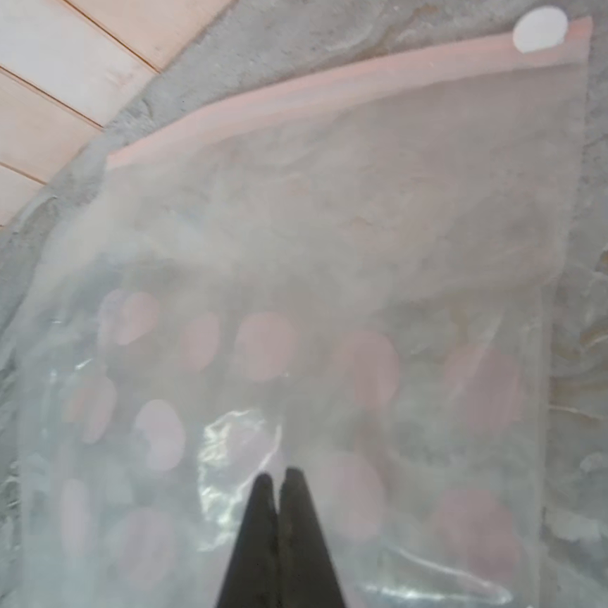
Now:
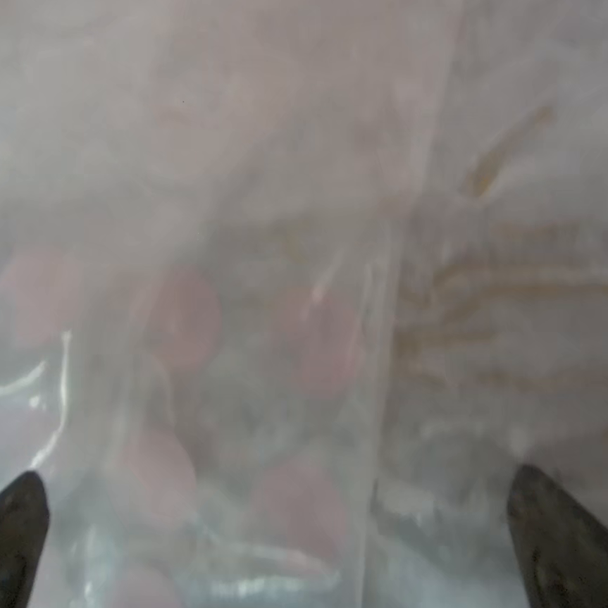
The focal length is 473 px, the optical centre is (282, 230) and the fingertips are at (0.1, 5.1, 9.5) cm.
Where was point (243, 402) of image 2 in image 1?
[422, 437]
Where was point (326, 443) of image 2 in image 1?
[496, 473]
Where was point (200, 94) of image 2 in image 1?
[381, 206]
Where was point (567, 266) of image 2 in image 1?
out of view
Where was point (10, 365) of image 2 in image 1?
[243, 397]
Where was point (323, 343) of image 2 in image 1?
[488, 388]
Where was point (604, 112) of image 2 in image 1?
out of view
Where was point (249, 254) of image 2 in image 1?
[423, 321]
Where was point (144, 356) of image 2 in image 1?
[342, 398]
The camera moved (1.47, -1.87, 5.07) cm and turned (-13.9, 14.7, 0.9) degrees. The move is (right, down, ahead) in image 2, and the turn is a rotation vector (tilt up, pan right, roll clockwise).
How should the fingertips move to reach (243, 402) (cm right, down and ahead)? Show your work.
In image 1: (422, 437)
Lens distortion: small
Without the rotation = (422, 437) rotated by (13.9, -14.7, -0.9) degrees = (293, 304)
Disparity in y = 304 − 402 = -98 px
Pixels from centre = 304 − 230 = 74 px
Depth = (focal length × move down − pixels from centre × move ahead) ÷ disparity = (473 × (-1.87) − 74 × 5.07) ÷ (-98) = (-884.51 − 375.18) ÷ (-98) = -1259.69 ÷ (-98) = 12.9 cm
Right of the camera ≈ -1.0 cm
Down from the camera ≈ 4.4 cm
From the fingertips = (right, down, depth) − fingertips = (-1.0, 4.4, 12.9) − (0.1, 5.1, 9.5) = (-1.1, -0.7, 3.4) cm
Between the fingers? no
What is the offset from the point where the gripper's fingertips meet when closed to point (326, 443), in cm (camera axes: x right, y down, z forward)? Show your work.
In image 1: (496, 473)
Lens distortion: small
Without the rotation = (496, 473) rotated by (13.9, -14.7, -0.9) degrees = (353, 328)
Disparity in y = 328 − 443 = -115 px
Pixels from centre = 328 − 230 = 98 px
Depth = (focal length × move down − pixels from centre × move ahead) ÷ disparity = (473 × (-1.87) − 98 × 5.07) ÷ (-115) = (-884.51 − 496.86) ÷ (-115) = -1381.37 ÷ (-115) = 12.0 cm
Right of the camera ≈ 1.1 cm
Down from the camera ≈ 5.0 cm
From the fingertips = (right, down, depth) − fingertips = (1.1, 5.0, 12.0) − (0.1, 5.1, 9.5) = (1.0, -0.1, 2.5) cm
Between the fingers? no
